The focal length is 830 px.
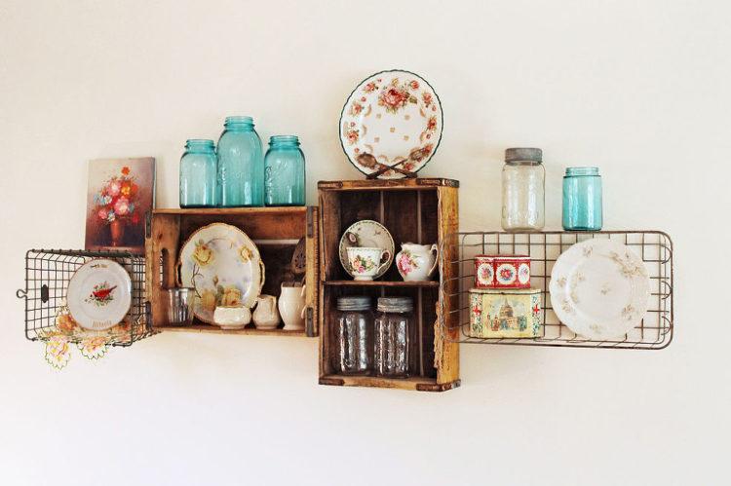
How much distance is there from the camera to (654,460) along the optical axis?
1954mm

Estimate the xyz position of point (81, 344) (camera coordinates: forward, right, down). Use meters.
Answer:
(2.32, -0.79, 0.28)

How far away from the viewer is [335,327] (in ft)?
7.02

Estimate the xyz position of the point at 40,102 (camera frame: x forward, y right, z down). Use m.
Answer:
(2.61, -1.02, -0.44)

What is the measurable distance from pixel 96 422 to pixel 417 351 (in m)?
1.06

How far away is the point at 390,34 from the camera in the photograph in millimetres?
2193

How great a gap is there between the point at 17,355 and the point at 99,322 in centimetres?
46

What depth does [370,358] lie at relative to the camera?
2.14 metres

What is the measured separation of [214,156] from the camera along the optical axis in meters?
2.29

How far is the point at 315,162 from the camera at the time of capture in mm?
2271

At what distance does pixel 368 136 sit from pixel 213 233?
0.51m

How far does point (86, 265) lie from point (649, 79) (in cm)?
160

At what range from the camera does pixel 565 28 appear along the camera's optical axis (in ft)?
6.67

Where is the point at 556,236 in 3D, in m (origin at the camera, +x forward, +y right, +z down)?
(2.04, 0.47, -0.02)

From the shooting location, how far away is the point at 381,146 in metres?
2.17

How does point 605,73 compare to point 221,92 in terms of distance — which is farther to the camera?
point 221,92

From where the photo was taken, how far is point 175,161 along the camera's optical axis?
2.44 m

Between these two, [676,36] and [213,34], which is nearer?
[676,36]

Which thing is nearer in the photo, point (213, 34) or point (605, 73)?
point (605, 73)

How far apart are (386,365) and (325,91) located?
30.0 inches

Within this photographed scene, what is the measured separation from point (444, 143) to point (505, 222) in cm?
28
